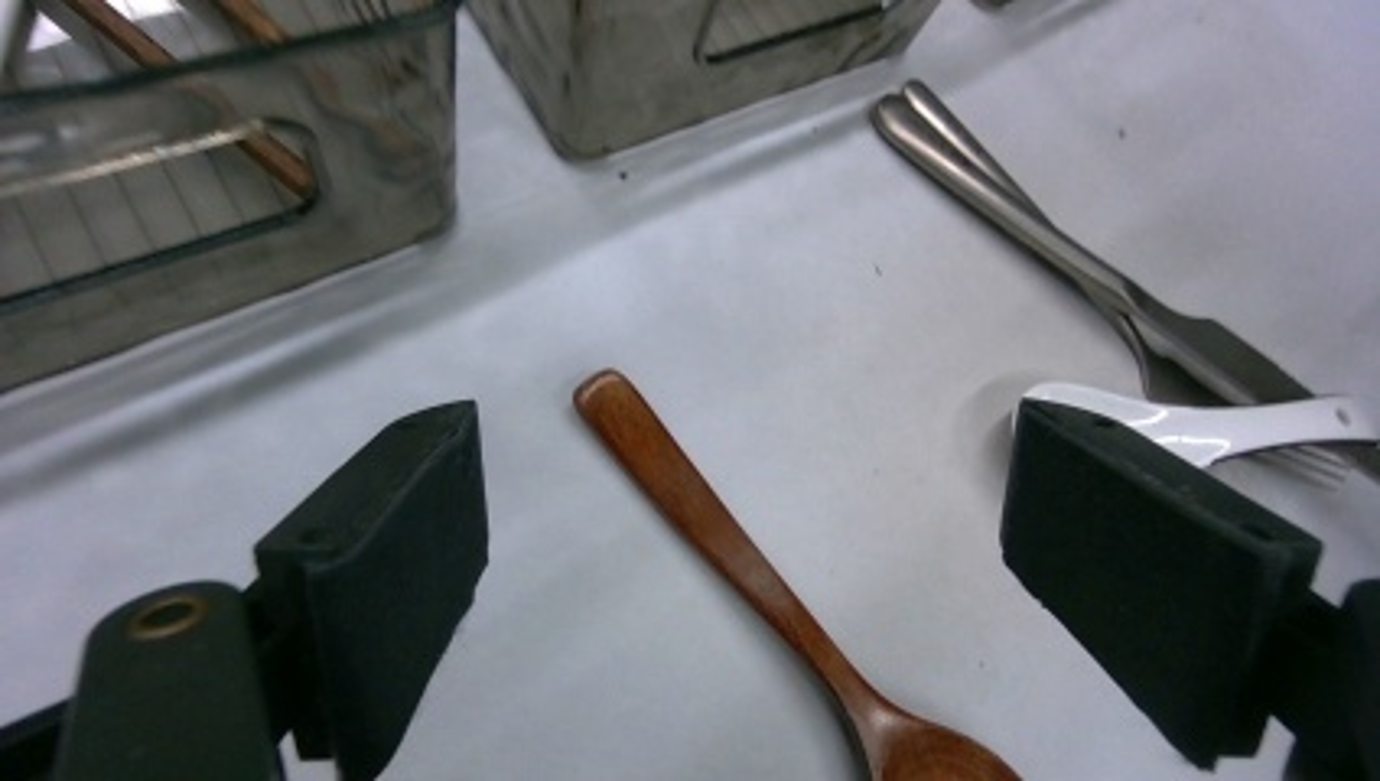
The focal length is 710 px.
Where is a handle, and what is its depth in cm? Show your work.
Location: (610, 405)
Endpoints: (589, 377), (852, 705)
Size in the image = √((852 - 589)² + (705 - 377)²) = 420 px
Physical size ≈ 10.4 cm
Distance = focal length · physical size / size in the image = 710 · 10.4 / 420 = 17.6 cm
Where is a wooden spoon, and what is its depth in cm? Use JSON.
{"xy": [912, 750], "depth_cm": 17.0}
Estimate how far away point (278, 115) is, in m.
0.12
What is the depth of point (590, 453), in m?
0.18
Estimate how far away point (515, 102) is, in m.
0.21
